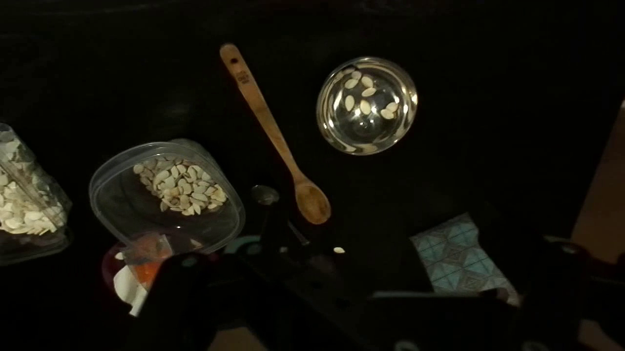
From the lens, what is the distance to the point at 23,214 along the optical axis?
473 mm

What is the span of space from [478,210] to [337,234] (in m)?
0.24

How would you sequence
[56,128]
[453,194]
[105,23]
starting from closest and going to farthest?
[105,23] < [56,128] < [453,194]

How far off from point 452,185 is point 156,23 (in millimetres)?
475

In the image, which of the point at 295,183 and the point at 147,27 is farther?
the point at 295,183

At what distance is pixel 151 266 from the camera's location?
0.53m

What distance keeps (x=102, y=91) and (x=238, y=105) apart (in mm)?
160

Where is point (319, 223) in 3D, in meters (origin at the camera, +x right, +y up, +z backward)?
(0.007, -0.075, -0.578)

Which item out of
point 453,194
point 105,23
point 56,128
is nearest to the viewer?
point 105,23

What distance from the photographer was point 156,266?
525 mm

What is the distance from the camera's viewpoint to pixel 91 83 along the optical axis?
16.77 inches

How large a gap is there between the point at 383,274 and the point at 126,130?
49.2cm

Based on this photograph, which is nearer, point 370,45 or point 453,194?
point 370,45

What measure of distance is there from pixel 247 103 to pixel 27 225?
1.115 feet

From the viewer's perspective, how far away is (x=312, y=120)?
0.49m

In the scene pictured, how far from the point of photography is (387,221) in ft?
1.98

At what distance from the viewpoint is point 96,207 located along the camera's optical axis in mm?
425

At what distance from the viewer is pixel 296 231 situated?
59.0cm

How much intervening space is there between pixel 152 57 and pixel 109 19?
0.06 metres

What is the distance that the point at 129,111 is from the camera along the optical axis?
0.45 meters

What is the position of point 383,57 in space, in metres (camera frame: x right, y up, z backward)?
(0.085, 0.150, -0.447)

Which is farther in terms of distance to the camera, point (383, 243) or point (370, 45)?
point (383, 243)

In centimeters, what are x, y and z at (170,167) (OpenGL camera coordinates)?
(-18.9, 1.2, -46.7)
